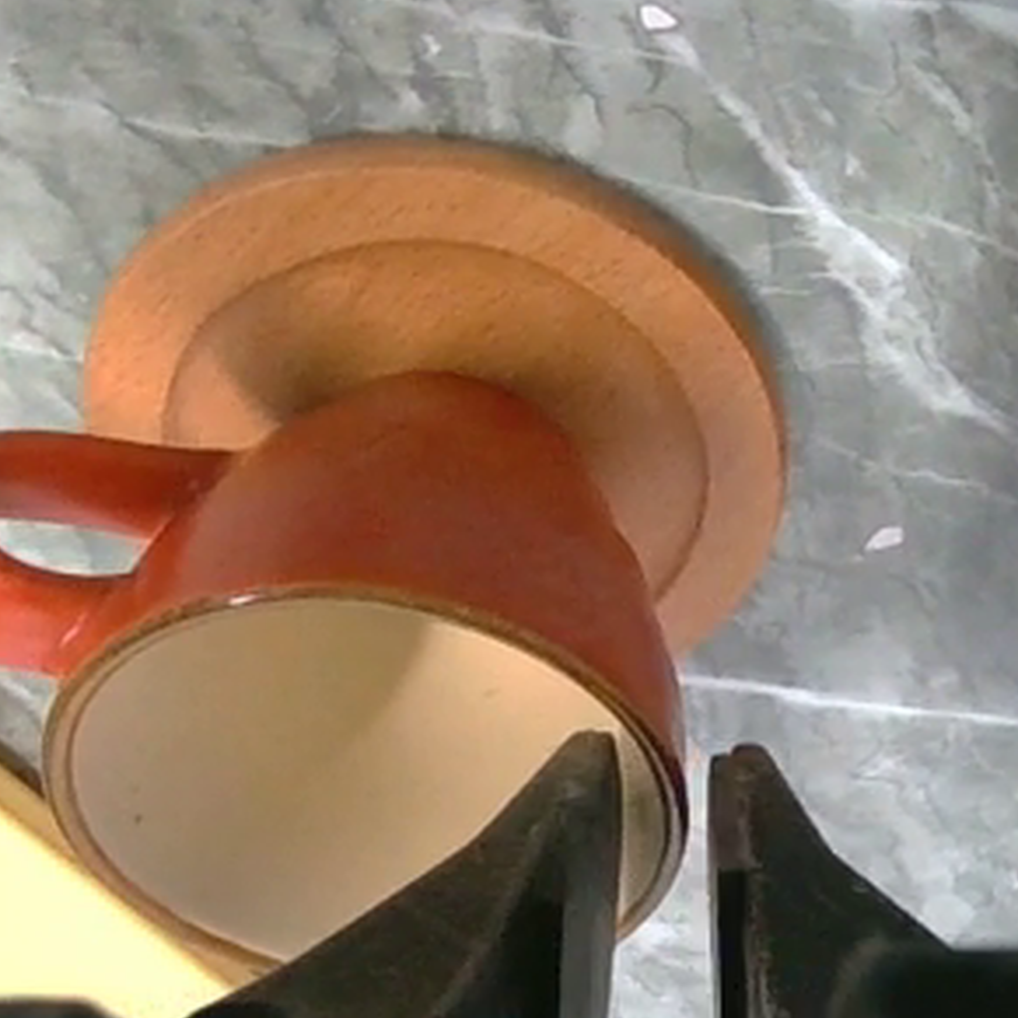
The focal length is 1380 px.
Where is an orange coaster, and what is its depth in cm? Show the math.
Location: (337, 267)
Endpoints: (155, 232), (781, 465)
Apparent size = √((781 - 155)² + (465 - 232)²) = 668 px
Actual size ≈ 8.0 cm
Distance = focal length · actual size / apparent size = 1380 · 8.0 / 668 = 16.5 cm
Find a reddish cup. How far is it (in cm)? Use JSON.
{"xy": [400, 585], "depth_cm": 12.2}
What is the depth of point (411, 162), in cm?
15.1
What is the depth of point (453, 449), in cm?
14.5
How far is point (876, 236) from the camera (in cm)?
16.4
